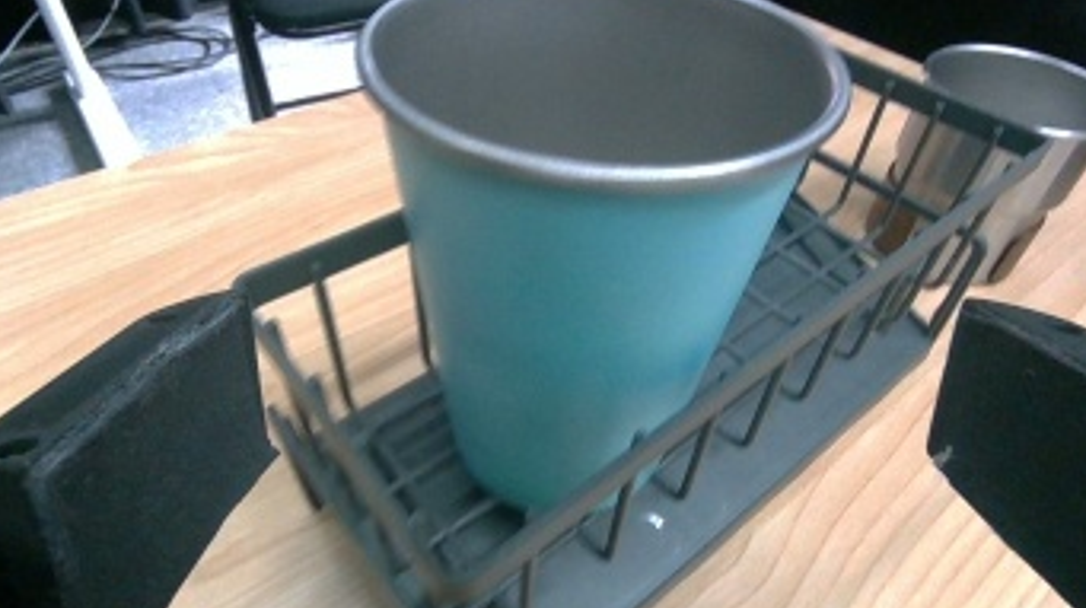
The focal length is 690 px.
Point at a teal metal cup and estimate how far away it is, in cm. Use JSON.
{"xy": [613, 100], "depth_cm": 16.2}
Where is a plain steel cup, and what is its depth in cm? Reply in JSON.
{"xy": [1020, 84], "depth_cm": 30.7}
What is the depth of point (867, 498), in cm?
23.6
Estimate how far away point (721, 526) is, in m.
0.211
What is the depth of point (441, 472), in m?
0.195
